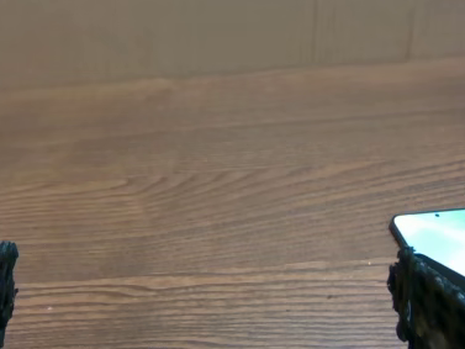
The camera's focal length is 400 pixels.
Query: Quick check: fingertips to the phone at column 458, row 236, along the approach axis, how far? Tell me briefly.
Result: 161 mm in the pointing direction.
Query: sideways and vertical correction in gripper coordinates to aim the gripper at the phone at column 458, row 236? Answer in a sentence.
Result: Go 187 mm right and 131 mm down.
